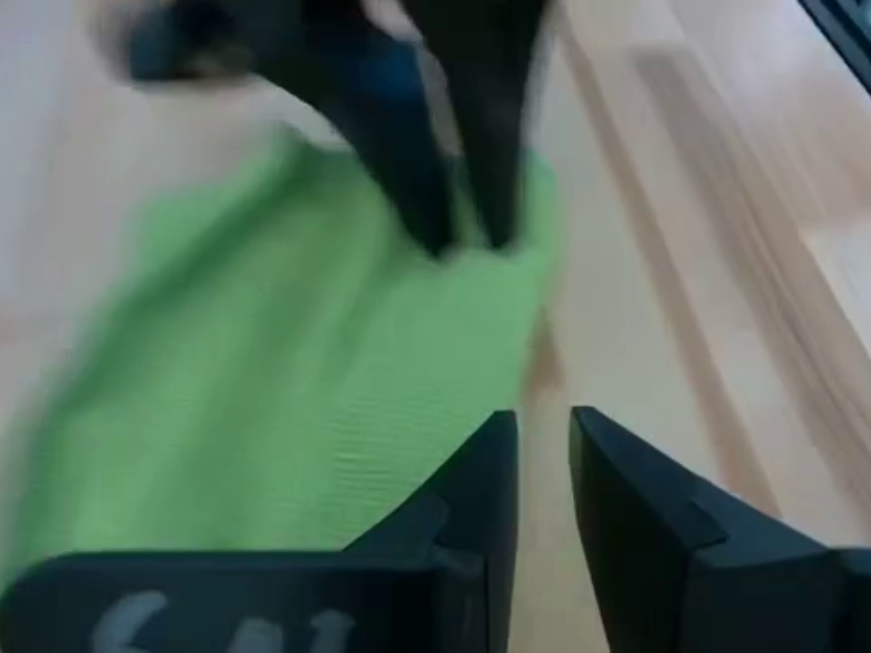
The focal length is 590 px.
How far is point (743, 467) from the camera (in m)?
0.159
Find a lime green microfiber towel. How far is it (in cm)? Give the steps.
Pixel: (303, 356)
Edges: (68, 367), (537, 321)
Span in the image = sqrt((537 - 68)^2 + (367 - 321)^2) = 471 px
Physical span: about 15.2 cm
Depth = focal length * physical span / span in the image = 590 * 15.2 / 471 = 19.0 cm
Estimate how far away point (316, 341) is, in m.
0.187
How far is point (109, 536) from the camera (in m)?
0.159
